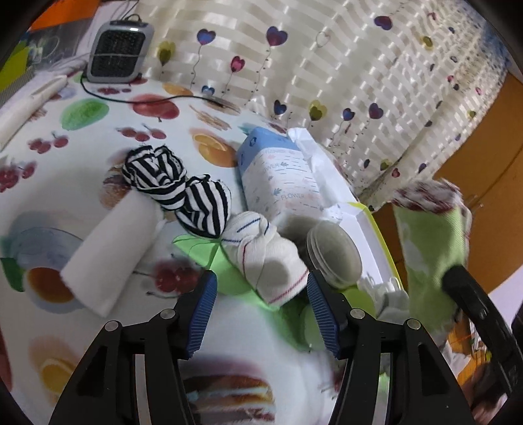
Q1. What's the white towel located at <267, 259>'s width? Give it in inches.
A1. About 1.7 inches.

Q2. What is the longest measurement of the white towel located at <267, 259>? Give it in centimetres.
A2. About 7.6 centimetres.

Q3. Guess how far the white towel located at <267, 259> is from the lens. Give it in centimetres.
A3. The white towel located at <267, 259> sits about 14.4 centimetres away.

